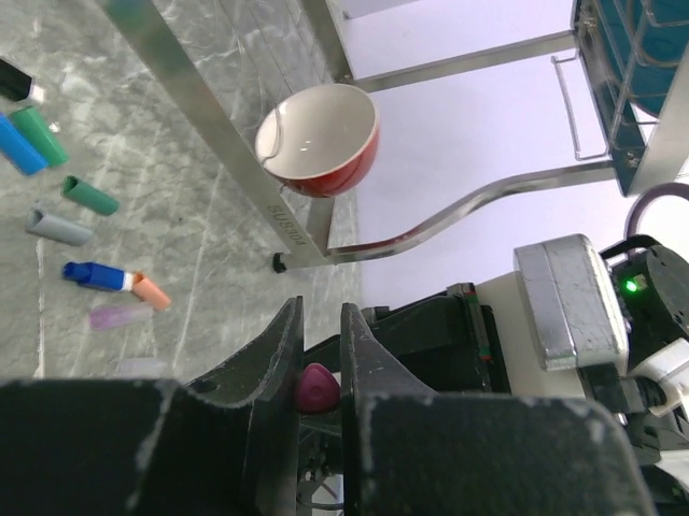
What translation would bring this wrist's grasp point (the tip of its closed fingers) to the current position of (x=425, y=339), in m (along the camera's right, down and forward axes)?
(0.043, 0.017, 0.039)

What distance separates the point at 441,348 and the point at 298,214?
38.7cm

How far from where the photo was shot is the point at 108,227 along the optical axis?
0.27 metres

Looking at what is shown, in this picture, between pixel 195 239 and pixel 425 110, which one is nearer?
pixel 195 239

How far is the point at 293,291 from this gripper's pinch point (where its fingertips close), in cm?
36.2

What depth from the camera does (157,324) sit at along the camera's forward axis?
29.7 centimetres

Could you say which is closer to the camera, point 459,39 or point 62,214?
point 62,214

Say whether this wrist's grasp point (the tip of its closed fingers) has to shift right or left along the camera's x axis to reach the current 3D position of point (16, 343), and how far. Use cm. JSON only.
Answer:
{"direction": "left", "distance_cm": 15.7}

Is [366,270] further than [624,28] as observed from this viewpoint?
Yes

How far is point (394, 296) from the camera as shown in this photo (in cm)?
80.2

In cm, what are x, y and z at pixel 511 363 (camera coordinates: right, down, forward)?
(7.2, 4.4, 17.8)

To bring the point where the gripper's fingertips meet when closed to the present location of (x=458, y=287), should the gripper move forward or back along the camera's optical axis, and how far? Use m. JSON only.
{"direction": "forward", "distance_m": 0.045}

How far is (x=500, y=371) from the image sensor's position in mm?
179

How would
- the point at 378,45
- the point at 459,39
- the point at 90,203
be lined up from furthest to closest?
the point at 378,45 > the point at 459,39 > the point at 90,203

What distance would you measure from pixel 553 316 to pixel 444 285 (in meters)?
0.65

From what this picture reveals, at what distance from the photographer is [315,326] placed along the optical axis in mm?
562

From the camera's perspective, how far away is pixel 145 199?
29.7 centimetres

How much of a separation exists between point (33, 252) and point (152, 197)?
9.6cm

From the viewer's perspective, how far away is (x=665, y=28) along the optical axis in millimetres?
300

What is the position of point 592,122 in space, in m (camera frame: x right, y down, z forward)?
(0.421, -0.234, 0.703)

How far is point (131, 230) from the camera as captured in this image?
0.925 feet

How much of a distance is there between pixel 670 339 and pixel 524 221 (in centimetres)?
59.6

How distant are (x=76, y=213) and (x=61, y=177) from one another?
0.069ft

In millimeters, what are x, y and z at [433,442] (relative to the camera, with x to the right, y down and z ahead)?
(7, 13, 31)

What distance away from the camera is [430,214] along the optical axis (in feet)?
2.59

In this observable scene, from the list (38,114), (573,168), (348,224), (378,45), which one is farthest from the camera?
(378,45)
